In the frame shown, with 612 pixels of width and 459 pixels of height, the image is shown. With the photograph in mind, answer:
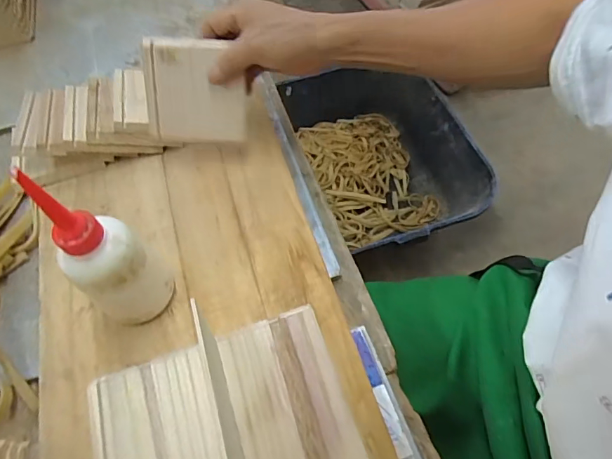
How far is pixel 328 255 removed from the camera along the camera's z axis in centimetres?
40.5

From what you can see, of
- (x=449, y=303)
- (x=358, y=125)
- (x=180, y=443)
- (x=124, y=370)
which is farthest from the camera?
(x=358, y=125)

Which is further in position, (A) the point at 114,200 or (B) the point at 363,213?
(B) the point at 363,213

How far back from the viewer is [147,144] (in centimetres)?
45.6

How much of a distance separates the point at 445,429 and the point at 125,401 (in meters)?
0.280

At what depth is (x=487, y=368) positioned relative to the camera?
0.390 m

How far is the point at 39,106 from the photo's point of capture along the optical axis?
46.0cm

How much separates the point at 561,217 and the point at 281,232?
3.386ft

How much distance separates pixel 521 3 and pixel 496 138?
967 millimetres

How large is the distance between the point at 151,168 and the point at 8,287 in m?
0.176

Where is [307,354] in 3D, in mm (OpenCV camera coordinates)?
(1, 99, 344)

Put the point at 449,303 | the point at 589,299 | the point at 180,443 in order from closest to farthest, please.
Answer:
the point at 589,299, the point at 180,443, the point at 449,303

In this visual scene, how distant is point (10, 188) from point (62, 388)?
0.235 meters

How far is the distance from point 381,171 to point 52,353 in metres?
1.008

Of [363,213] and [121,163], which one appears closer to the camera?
[121,163]

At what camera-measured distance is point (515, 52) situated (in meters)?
0.354

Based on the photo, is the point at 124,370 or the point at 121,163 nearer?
the point at 124,370

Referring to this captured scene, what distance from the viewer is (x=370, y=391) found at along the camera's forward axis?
0.337m

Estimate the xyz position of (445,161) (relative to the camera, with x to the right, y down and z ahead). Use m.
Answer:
(0.378, -0.184, 1.175)

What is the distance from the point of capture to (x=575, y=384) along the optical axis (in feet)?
0.753

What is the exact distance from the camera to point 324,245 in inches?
16.14

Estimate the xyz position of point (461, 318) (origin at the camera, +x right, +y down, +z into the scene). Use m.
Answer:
(0.153, 0.088, 0.426)

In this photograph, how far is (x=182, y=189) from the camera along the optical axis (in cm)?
44.5
